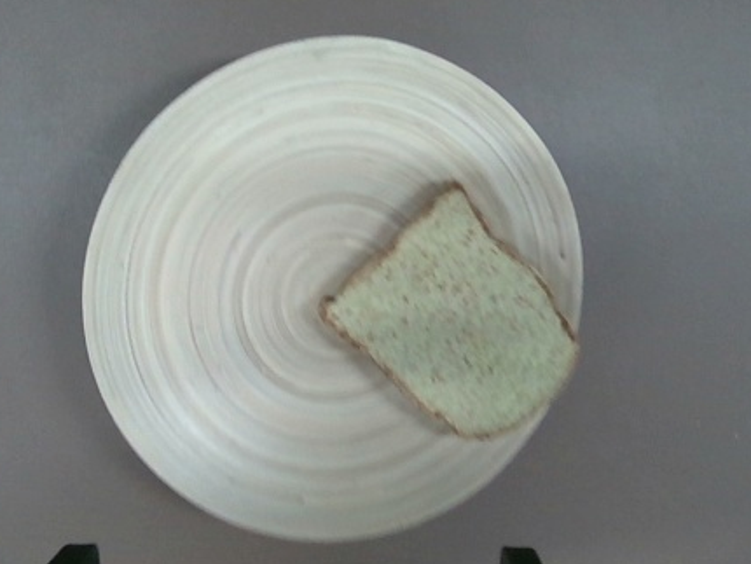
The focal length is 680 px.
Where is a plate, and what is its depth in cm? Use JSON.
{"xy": [296, 158], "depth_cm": 39.8}
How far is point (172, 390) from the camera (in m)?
0.41
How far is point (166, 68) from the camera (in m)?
0.39
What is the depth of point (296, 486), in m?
0.44
